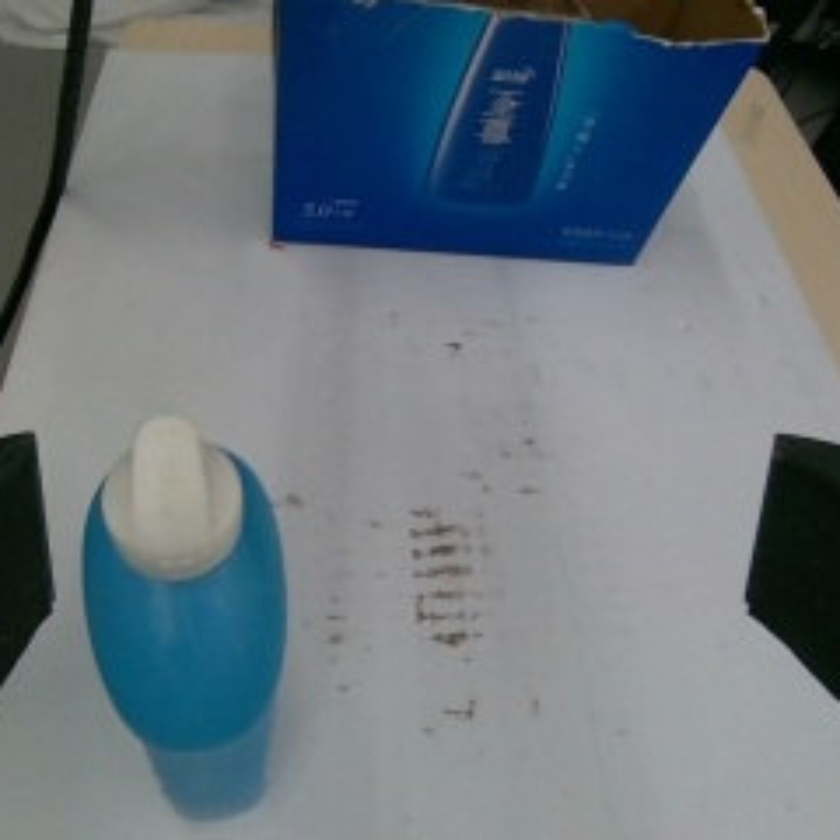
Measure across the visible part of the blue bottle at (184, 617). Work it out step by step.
True span ≈ 4.9 cm
Opposite edges: (89, 617), (285, 617)
Span in the image = 285 − 89 = 196 px
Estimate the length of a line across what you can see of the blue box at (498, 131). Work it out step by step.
True span ≈ 24.3 cm
Opposite edges: (278, 131), (708, 131)
Span in the image = 708 − 278 = 430 px
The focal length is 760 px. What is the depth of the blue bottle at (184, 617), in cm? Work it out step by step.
Depth = focal length × true span / span in the image = 760 × 4.9 / 196 = 19.0 cm
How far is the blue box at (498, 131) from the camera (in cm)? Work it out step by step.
Depth = focal length × true span / span in the image = 760 × 24.3 / 430 = 42.9 cm
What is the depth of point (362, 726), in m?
0.33
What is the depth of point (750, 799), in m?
0.33
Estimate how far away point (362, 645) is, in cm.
35.2
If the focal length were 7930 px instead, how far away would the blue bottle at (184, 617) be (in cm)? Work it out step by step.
Depth = focal length × true span / span in the image = 7930 × 4.9 / 196 = 198.2 cm
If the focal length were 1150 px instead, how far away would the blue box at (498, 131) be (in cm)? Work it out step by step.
Depth = focal length × true span / span in the image = 1150 × 24.3 / 430 = 65.0 cm
